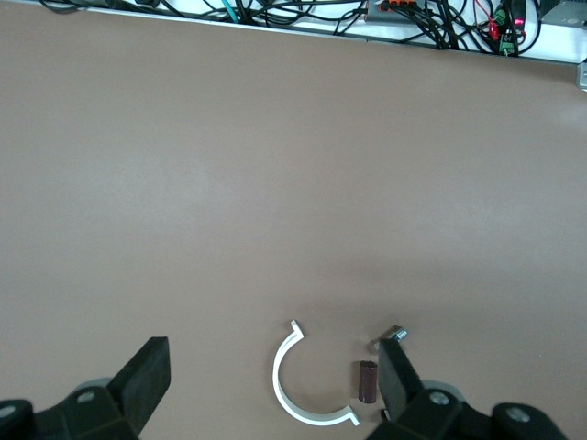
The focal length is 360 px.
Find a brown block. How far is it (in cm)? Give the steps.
Position in the image: (368, 382)
Endpoints: (367, 361), (367, 403)
Apparent span = 403 - 361 = 42 px
Actual span ≈ 6.8 cm
Depth = focal length × actual span / apparent span = 360 × 6.8 / 42 = 58.3 cm
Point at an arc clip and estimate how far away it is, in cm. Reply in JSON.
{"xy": [279, 391], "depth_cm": 58.0}
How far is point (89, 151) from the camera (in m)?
0.590
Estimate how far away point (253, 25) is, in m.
0.605
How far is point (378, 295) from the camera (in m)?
0.608
